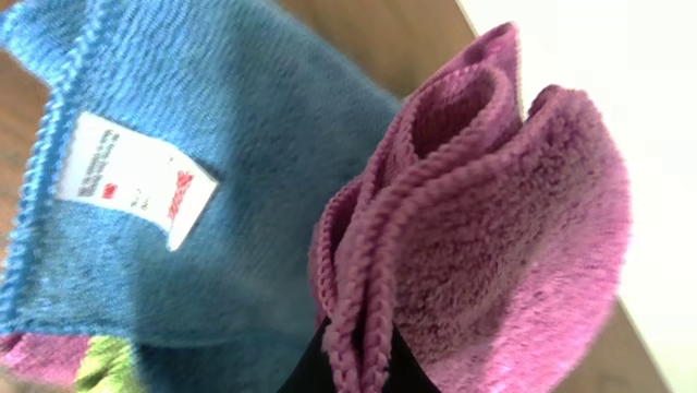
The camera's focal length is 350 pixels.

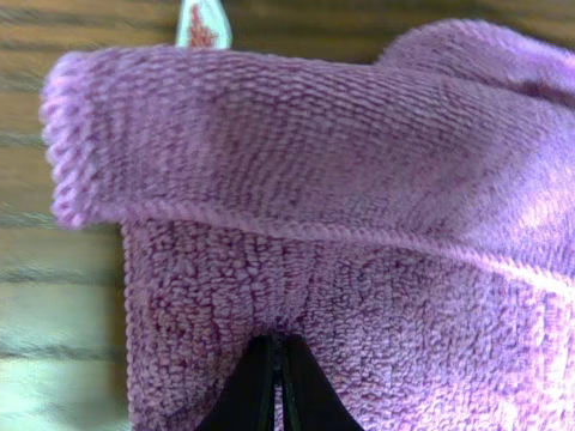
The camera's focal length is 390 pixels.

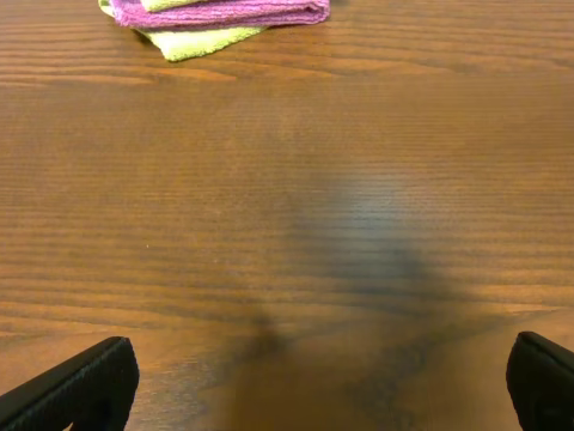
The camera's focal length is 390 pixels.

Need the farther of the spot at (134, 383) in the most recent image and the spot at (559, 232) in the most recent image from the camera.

The spot at (559, 232) in the most recent image

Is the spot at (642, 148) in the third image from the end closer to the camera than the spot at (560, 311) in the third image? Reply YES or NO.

NO

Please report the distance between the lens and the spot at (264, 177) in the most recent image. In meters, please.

0.236 m

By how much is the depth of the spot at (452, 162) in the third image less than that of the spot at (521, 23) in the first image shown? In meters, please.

0.052 m

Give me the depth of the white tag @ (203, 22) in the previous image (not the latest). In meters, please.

0.084 m

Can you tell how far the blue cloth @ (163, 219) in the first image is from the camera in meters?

0.153 m

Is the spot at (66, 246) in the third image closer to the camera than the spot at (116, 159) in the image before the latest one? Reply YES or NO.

NO

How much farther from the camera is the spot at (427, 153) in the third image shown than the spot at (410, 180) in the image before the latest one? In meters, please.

0.151 m

